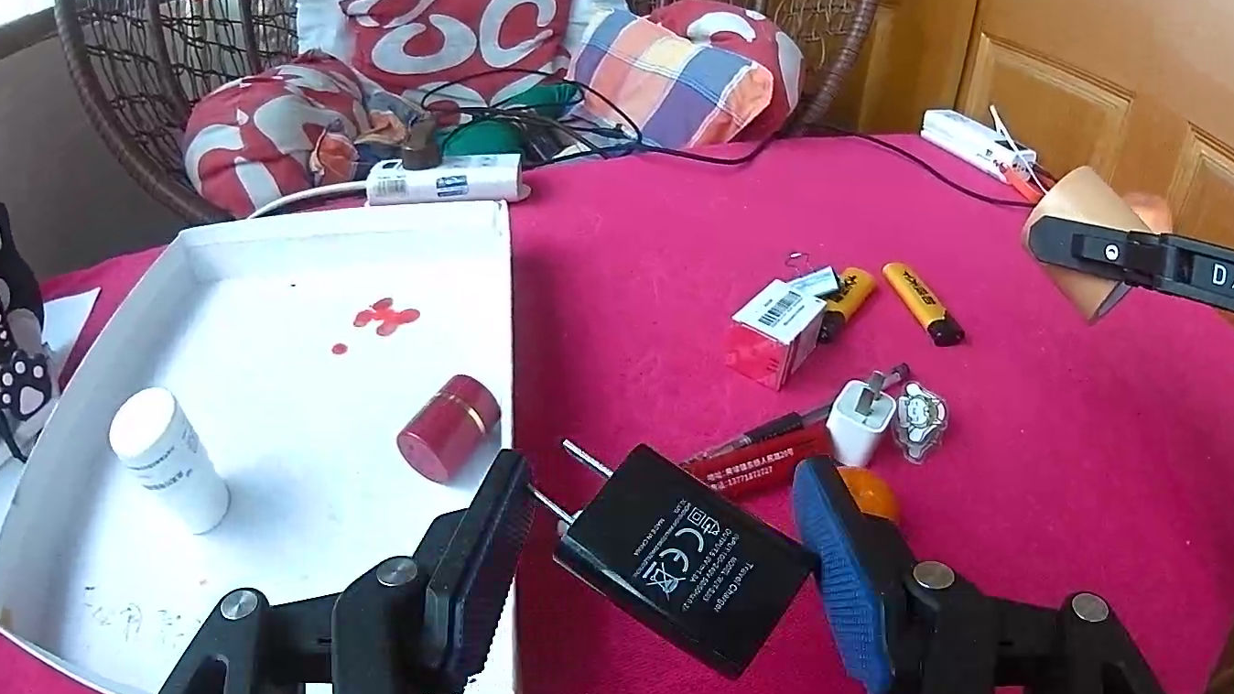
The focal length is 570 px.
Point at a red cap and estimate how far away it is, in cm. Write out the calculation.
Pixel: (449, 427)
Edge pixels: (424, 404), (476, 453)
Size in pixels = √((476 - 424)² + (453 - 404)²) = 71 px
Actual size ≈ 2.9 cm
Distance from the camera = focal length × actual size / size in pixels = 570 × 2.9 / 71 = 23.3 cm
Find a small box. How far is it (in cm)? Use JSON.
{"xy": [775, 332], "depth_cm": 27.4}
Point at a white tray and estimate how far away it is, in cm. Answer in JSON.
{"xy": [302, 318], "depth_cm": 29.5}
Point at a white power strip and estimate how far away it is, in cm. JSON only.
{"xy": [446, 181], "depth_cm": 40.2}
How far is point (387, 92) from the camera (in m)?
0.672
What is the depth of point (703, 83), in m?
0.564
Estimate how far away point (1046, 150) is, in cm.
57.1
